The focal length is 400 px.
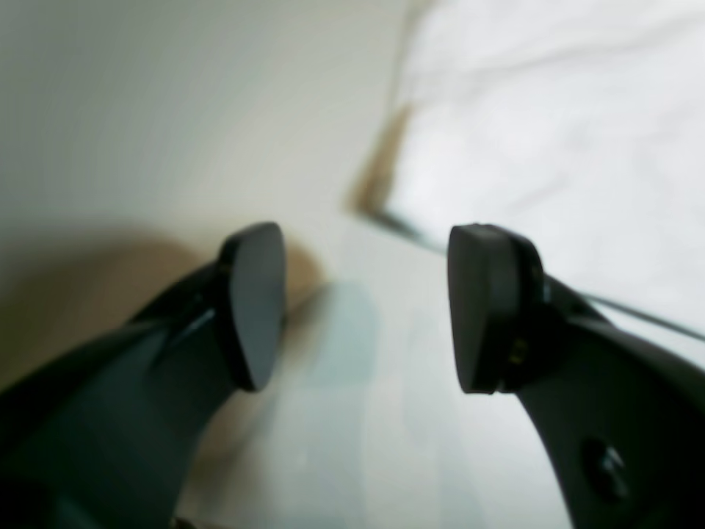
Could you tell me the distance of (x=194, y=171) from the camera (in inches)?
5.99

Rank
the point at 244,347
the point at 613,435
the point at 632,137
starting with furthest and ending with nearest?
the point at 632,137 > the point at 244,347 > the point at 613,435

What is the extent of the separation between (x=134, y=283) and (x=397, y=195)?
0.333ft

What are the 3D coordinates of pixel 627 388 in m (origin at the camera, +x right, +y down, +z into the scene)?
(0.042, 0.019, 0.058)

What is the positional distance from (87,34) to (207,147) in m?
0.063

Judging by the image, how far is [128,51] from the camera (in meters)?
0.159

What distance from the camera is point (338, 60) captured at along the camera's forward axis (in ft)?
0.572

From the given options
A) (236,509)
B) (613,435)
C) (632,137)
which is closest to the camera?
(613,435)

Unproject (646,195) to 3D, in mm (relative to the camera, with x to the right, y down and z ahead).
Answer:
(150, -35, 194)

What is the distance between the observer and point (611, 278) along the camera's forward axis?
178mm

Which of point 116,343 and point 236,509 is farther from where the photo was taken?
point 236,509

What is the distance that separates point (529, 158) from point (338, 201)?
0.320ft

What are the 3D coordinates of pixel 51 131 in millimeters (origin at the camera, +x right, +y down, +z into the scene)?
(-106, -47, 146)

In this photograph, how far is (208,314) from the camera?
8.2 cm

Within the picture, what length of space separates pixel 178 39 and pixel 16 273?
10.5 centimetres

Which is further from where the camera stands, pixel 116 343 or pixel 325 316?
pixel 325 316

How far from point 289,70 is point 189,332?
0.132 meters

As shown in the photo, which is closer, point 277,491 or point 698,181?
point 277,491

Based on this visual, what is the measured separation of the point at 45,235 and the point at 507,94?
0.657 feet

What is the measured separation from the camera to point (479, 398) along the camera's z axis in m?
0.154

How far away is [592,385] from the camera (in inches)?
2.59

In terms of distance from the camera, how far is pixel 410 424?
147 millimetres

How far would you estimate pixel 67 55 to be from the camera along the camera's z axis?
15.4 centimetres
